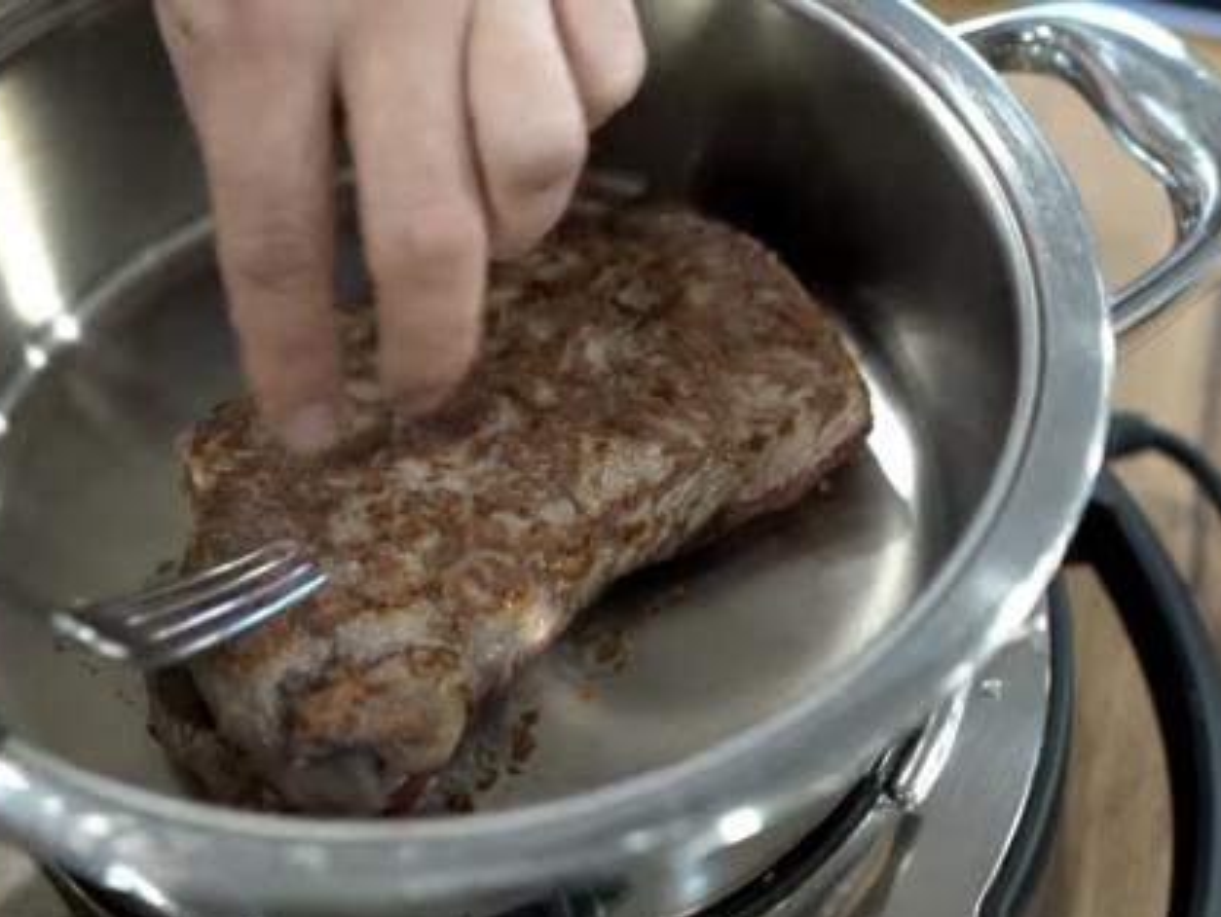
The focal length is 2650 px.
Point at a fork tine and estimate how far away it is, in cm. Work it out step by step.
Location: (200, 582)
Opposite edges: (89, 611), (299, 550)
Apparent size = sqrt((299 - 89)**2 + (611 - 550)**2) = 219 px
True size ~ 4.3 cm
Distance from the camera = focal length * true size / apparent size = 2650 * 4.3 / 219 = 52.0 cm
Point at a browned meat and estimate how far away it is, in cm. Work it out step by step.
Location: (503, 503)
Opposite edges: (170, 754), (795, 281)
Apparent size = sqrt((795 - 170)**2 + (754 - 281)**2) = 784 px
True size ~ 16.5 cm
Distance from the camera = focal length * true size / apparent size = 2650 * 16.5 / 784 = 55.8 cm
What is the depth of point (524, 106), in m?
0.48
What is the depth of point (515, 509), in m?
0.55
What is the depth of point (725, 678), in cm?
56.9
